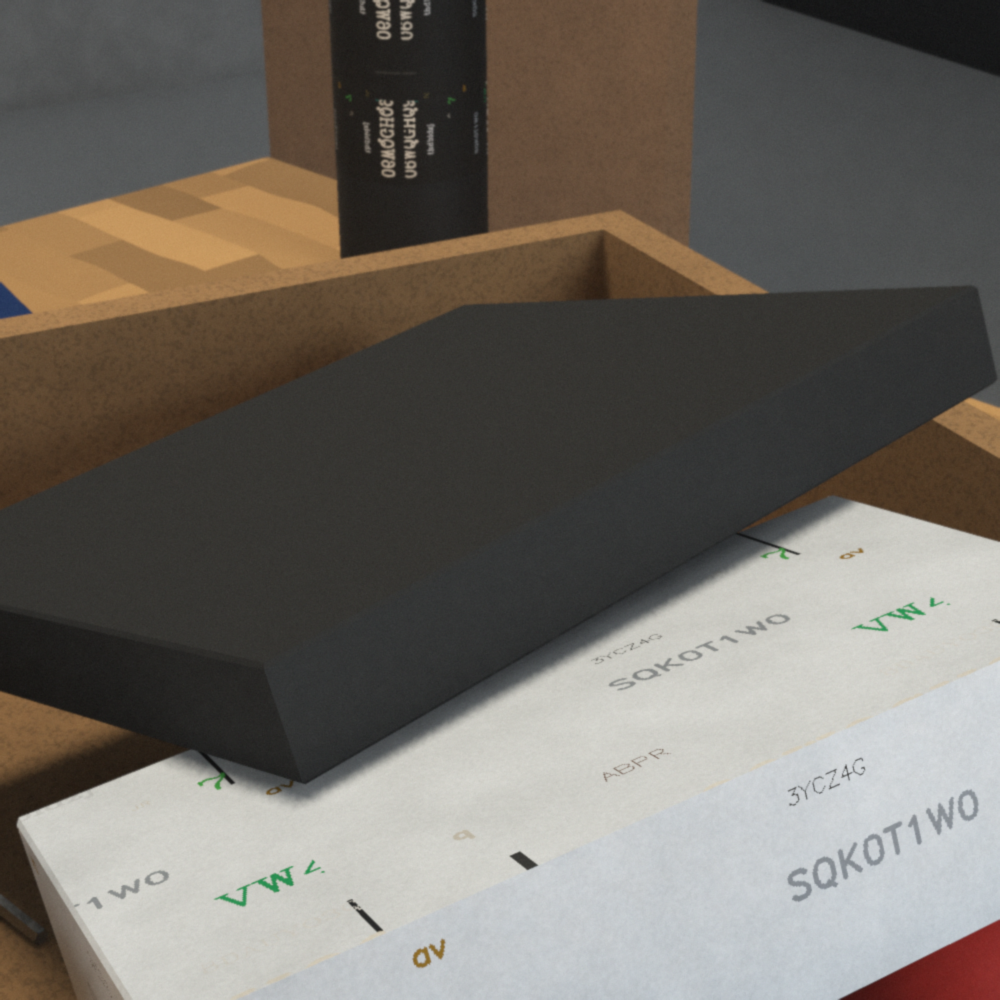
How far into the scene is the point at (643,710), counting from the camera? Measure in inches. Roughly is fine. ~13 in
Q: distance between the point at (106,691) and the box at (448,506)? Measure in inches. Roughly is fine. ~3 in
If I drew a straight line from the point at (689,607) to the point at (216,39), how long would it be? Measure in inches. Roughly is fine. ~159 in
